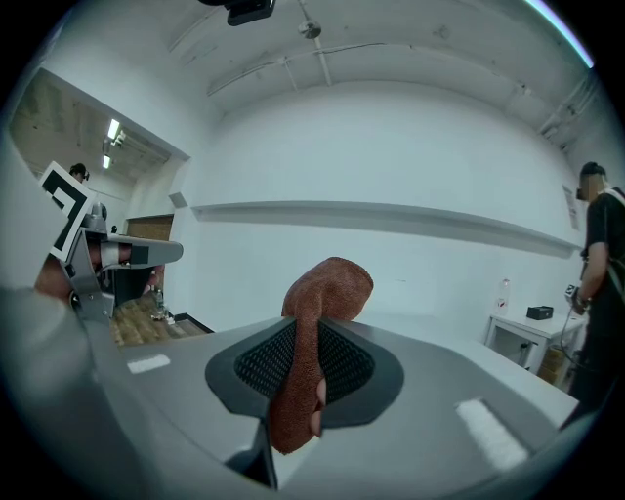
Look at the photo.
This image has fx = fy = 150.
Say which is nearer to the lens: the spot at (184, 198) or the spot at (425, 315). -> the spot at (425, 315)
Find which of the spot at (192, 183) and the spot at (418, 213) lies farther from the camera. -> the spot at (192, 183)
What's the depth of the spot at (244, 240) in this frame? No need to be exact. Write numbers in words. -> one hundred twenty-eight centimetres
